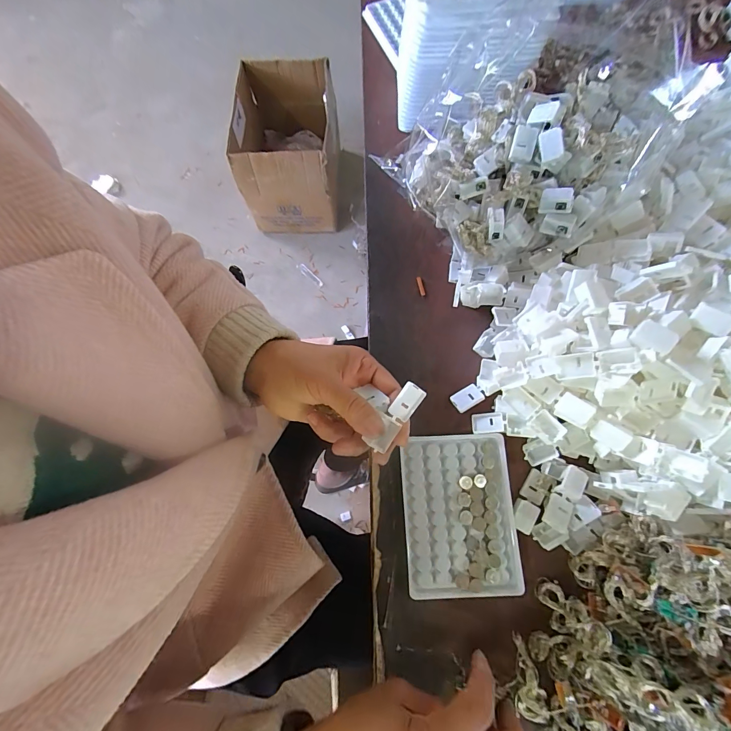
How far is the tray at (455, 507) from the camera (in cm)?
31.2
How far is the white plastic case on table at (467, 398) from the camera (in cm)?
34.0
